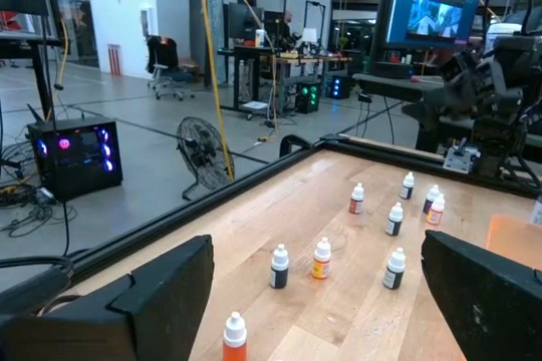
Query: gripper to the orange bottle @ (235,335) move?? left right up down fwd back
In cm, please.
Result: 5.0 cm left; 14.2 cm down; 10.0 cm forward.
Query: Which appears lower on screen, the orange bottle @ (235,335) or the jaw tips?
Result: The orange bottle @ (235,335).
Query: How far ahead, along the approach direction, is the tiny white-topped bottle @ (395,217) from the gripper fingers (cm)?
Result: Approx. 31.9 cm.
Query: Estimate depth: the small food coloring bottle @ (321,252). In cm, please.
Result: Approx. 36.1 cm.
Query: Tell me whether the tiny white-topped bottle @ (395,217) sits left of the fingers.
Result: No.
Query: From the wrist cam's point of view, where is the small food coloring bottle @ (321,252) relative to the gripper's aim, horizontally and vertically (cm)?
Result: 2.9 cm right; 13.9 cm down.
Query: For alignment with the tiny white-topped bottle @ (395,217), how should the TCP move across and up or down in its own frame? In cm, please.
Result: 14.4 cm right; 14.5 cm down.
